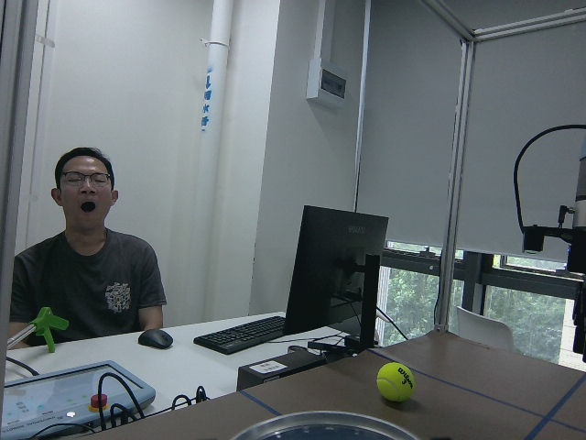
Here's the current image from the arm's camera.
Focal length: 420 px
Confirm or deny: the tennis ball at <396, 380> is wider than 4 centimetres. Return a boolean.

true

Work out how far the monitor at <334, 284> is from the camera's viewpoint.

115.9 centimetres

